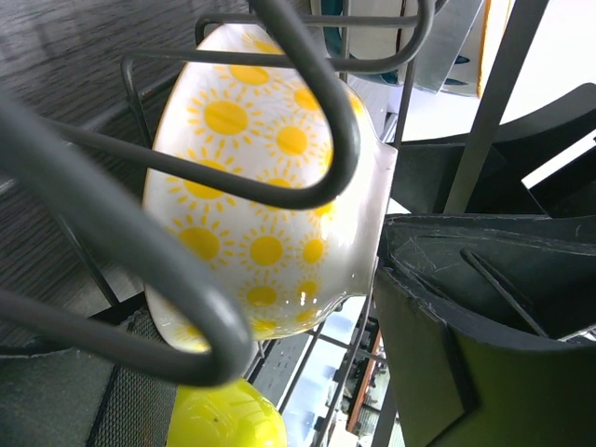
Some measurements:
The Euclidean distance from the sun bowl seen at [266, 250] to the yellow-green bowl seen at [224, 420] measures 8.3 cm.
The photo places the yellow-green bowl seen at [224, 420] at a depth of 13.9 cm.
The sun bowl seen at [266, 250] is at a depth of 9.6 cm.
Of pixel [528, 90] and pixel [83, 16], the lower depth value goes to pixel [83, 16].
